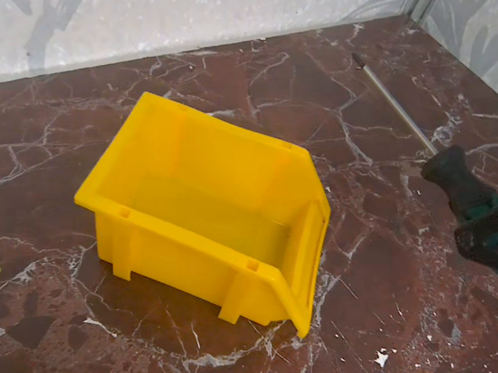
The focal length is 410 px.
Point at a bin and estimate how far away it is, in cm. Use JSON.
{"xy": [205, 214], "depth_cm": 37.1}
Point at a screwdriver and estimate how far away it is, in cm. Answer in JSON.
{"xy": [455, 180], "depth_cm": 21.6}
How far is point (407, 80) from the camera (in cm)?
54.7
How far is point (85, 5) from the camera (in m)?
0.45
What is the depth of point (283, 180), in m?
0.33
